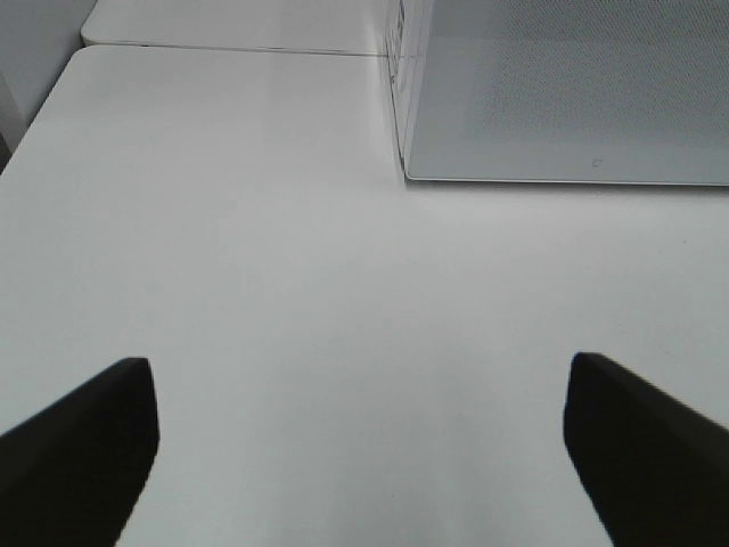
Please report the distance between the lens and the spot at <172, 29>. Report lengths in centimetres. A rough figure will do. About 72 centimetres
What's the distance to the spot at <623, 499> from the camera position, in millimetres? About 100 millimetres
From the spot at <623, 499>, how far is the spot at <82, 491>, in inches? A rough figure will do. About 4 inches
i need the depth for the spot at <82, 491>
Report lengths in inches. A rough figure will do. About 4 inches
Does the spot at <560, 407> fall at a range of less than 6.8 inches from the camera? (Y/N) N
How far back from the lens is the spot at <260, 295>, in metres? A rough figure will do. About 0.45 metres
